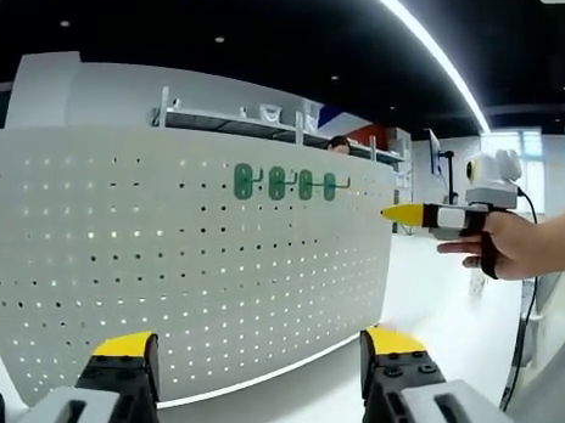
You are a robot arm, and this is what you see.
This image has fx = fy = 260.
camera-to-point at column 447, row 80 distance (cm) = 290.1
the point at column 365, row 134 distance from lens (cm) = 463.1
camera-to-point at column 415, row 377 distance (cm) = 6.5
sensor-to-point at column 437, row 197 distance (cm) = 459.8
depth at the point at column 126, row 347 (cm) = 8.1
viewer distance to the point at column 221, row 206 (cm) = 30.0
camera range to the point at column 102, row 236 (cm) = 22.0
